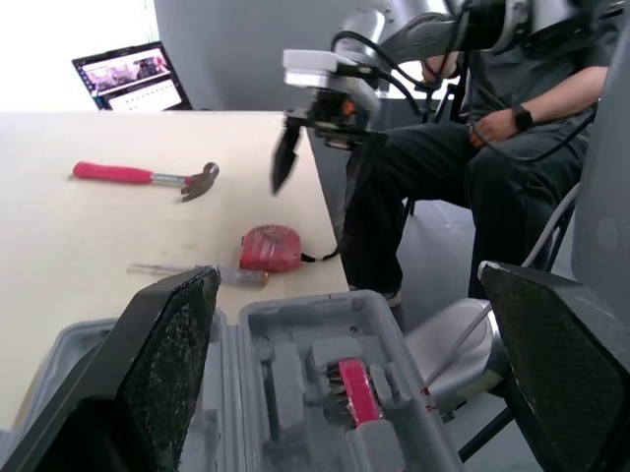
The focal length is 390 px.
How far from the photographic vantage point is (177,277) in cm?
8.9

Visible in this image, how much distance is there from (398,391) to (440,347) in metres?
0.19

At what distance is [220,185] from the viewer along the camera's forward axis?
501mm

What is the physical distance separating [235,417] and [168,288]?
19.4cm

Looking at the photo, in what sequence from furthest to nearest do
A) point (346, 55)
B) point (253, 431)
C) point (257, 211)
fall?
1. point (257, 211)
2. point (346, 55)
3. point (253, 431)

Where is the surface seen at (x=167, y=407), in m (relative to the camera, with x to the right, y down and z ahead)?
(-0.026, 0.030, 0.069)

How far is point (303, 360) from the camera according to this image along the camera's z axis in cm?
28.4

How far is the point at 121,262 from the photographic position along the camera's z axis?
1.261 ft

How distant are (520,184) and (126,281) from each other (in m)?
0.77

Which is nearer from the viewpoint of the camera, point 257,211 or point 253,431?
point 253,431

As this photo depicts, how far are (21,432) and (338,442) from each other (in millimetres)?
188

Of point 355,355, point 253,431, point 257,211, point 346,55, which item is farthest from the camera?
point 257,211

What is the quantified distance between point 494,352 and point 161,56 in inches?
43.24

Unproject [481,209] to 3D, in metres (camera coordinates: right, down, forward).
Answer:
(0.369, -0.065, 0.882)

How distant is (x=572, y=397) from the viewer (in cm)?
6.9

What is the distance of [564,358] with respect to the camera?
7.0 centimetres

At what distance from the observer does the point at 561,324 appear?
0.07 meters

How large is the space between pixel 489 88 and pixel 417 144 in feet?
0.90

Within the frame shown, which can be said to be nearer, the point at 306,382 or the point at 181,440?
the point at 181,440

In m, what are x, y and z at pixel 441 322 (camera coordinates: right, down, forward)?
(0.141, 0.095, 0.448)

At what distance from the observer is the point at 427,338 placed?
17.61 inches

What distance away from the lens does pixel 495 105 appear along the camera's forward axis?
3.485 ft

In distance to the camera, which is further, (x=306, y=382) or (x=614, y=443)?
(x=306, y=382)
